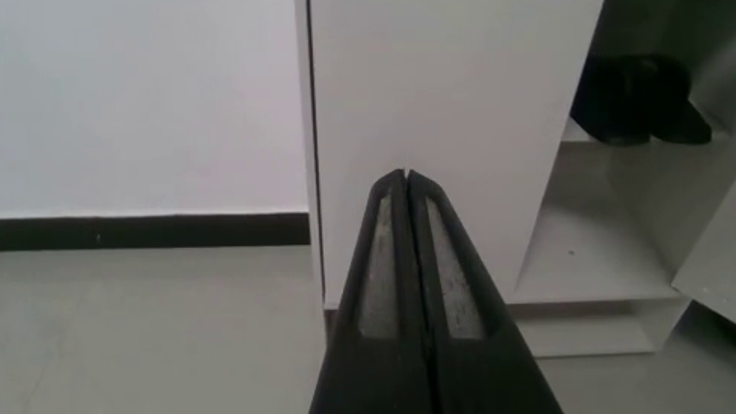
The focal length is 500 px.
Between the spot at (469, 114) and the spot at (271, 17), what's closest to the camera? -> the spot at (469, 114)
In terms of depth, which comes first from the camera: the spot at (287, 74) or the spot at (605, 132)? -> the spot at (605, 132)
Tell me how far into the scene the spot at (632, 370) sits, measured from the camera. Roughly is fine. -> 0.77 m
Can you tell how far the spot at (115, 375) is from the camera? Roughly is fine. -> 0.74 m
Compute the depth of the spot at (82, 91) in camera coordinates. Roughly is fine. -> 0.74 m
